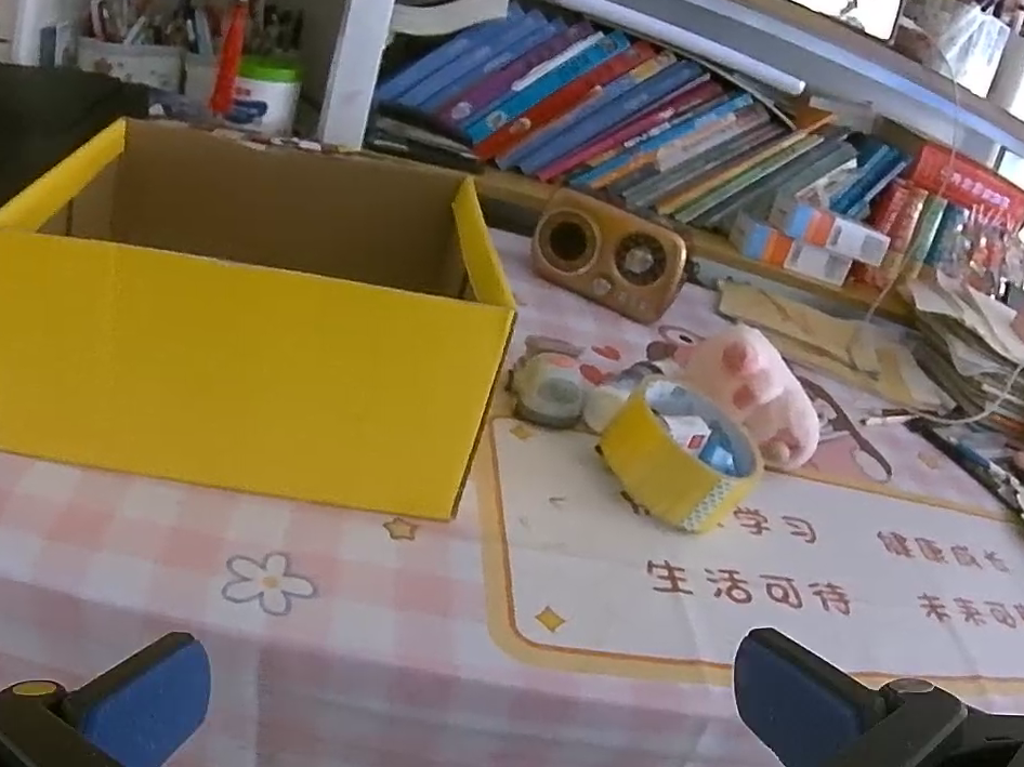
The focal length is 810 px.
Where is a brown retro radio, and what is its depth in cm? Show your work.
Pixel: (611, 253)
Edge pixels: (536, 224), (681, 287)
Span in the image = √((681 − 536)² + (287 − 224)²) = 158 px
Actual span ≈ 14.1 cm
Distance = focal length × actual span ÷ span in the image = 810 × 14.1 ÷ 158 = 72.3 cm
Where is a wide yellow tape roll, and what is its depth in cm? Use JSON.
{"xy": [681, 467], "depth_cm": 43.1}
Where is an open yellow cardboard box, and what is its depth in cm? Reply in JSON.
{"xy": [246, 356], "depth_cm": 33.9}
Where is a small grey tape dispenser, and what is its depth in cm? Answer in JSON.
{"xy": [549, 383], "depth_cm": 49.3}
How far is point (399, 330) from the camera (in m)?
0.340
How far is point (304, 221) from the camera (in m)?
0.516
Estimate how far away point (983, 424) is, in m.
0.741
